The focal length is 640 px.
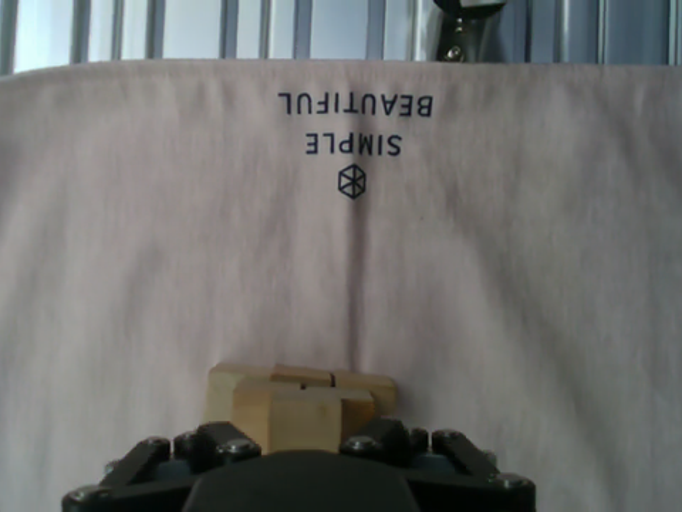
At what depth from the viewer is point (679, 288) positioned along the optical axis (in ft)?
1.160

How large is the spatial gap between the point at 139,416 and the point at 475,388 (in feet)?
0.585

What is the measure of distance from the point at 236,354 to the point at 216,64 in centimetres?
15.4

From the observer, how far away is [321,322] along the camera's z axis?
1.122 ft

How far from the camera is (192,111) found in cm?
33.9

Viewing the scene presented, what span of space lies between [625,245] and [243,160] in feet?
0.687

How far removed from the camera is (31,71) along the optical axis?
32.0 cm

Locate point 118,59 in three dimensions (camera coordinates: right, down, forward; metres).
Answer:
(-0.121, -0.107, 0.343)

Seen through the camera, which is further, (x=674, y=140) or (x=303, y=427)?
(x=674, y=140)

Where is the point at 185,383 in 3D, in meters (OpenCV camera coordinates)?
(-0.083, 0.068, 0.338)

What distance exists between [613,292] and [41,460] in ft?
1.035

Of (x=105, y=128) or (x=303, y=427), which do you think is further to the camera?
(x=105, y=128)

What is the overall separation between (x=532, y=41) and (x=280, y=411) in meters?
0.238

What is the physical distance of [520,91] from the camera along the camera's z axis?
34.8 cm

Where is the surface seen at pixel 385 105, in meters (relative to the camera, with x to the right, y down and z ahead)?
(0.024, -0.080, 0.343)

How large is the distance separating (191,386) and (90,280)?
7.8 cm

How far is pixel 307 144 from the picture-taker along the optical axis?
0.342m

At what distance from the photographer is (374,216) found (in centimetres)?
34.5

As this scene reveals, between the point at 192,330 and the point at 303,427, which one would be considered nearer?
the point at 303,427

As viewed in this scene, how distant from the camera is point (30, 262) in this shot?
33.5 centimetres

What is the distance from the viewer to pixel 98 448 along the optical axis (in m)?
0.335
